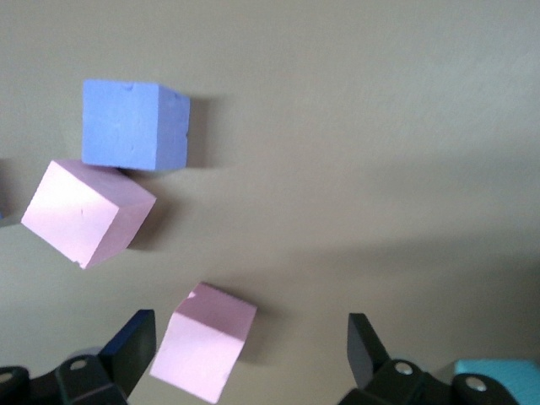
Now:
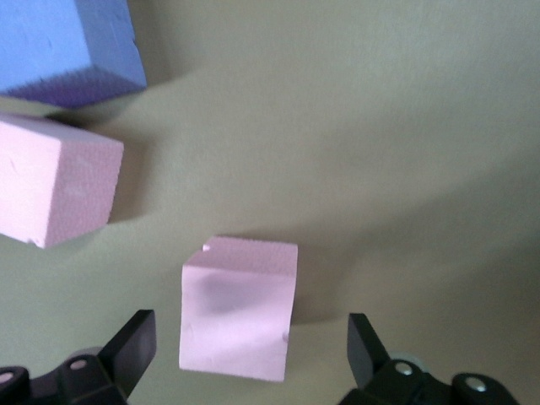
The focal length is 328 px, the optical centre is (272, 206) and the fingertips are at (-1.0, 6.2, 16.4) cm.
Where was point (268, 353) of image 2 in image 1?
[212, 383]
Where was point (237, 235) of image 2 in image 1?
[216, 287]
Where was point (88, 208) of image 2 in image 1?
[118, 241]
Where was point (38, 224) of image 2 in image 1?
[86, 253]
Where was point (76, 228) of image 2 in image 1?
[107, 254]
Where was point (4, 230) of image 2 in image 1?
[62, 250]
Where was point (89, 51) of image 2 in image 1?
[156, 161]
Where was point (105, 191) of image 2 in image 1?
[133, 229]
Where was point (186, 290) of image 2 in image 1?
[171, 328]
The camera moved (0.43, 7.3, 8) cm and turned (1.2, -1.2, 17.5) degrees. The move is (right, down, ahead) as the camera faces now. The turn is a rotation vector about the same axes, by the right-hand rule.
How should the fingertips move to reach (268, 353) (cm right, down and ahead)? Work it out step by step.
Match in image 1: (212, 383)
Lens distortion: small
With the camera's turn undone = (212, 383) rotated by (-1.2, 1.2, -17.5) degrees = (276, 401)
Parallax in y = 401 - 353 = 48 px
Pixels from centre = 401 - 206 = 195 px
Depth = (focal length * move down - pixels from centre * move ahead) / parallax = (328 * 7.3 - 195 * 8) / 48 = (2394.4 - 1560) / 48 = 834.4 / 48 = 17.4 cm
Right of the camera = (x - centre x) * depth / focal length = (268 - 272) * 17.4 / 328 = -0.2 cm
Down from the camera = (y - centre y) * depth / focal length = (353 - 206) * 17.4 / 328 = 7.8 cm
From the fingertips = (right, down, depth) - fingertips = (-0.2, 7.8, 17.4) - (-1.0, 6.2, 16.4) = (0.8, 1.6, 1.0) cm
Between the fingers? maybe
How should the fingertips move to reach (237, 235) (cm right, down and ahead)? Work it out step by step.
Match in image 1: (216, 287)
Lens distortion: small
With the camera's turn undone = (216, 287) rotated by (-1.2, 1.2, -17.5) degrees = (251, 306)
Parallax in y = 306 - 235 = 71 px
Pixels from centre = 306 - 206 = 100 px
Depth = (focal length * move down - pixels from centre * move ahead) / parallax = (328 * 7.3 - 100 * 8) / 71 = (2394.4 - 800) / 71 = 1594.4 / 71 = 22.5 cm
Right of the camera = (x - centre x) * depth / focal length = (237 - 272) * 22.5 / 328 = -2.4 cm
Down from the camera = (y - centre y) * depth / focal length = (235 - 206) * 22.5 / 328 = 2.0 cm
From the fingertips = (right, down, depth) - fingertips = (-2.4, 2.0, 22.5) - (-1.0, 6.2, 16.4) = (-1.4, -4.2, 6.1) cm
Between the fingers? no
